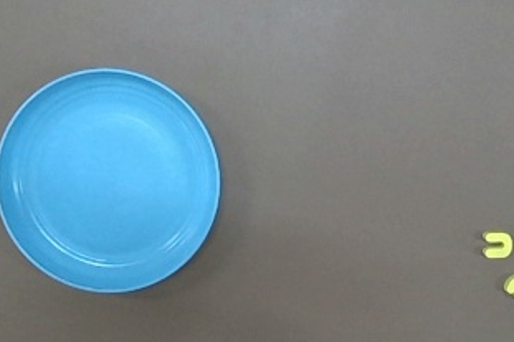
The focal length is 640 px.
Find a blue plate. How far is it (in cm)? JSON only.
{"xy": [109, 180], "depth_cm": 58.0}
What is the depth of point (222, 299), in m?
0.59
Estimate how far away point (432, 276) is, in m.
0.58
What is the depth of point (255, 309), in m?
0.59
